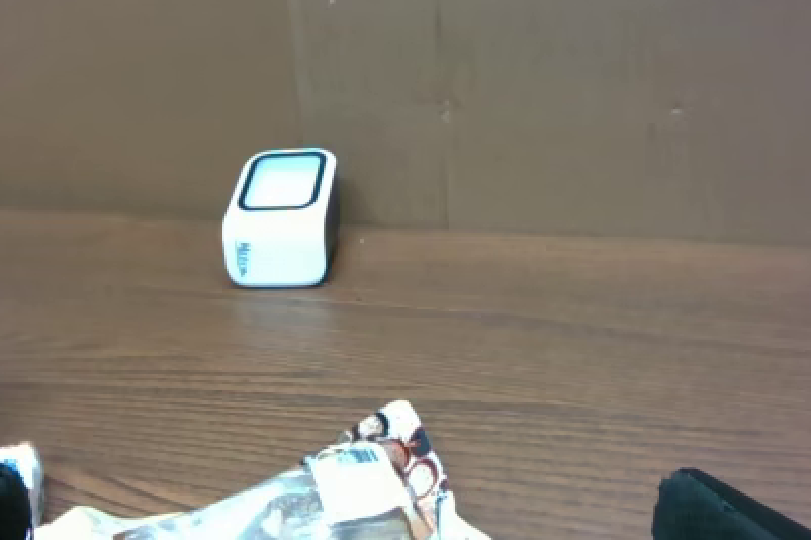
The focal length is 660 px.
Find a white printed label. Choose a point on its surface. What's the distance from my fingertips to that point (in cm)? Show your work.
Where the fingertips would meet: at (344, 499), depth ≈ 9.5 cm
White printed label: at (358, 482), depth ≈ 30.9 cm
Ahead = object depth - fingertip depth = 30.9 - 9.5 = 21.4 cm
Right of the fingertips ≈ 0.6 cm
Down from the fingertips ≈ 7.1 cm
Distance = √(ahead² + right² + down²) = √(21.4² + 0.6² + 7.1²) = 22.6 cm
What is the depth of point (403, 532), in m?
0.28
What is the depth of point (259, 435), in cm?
39.4
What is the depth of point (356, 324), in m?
0.50
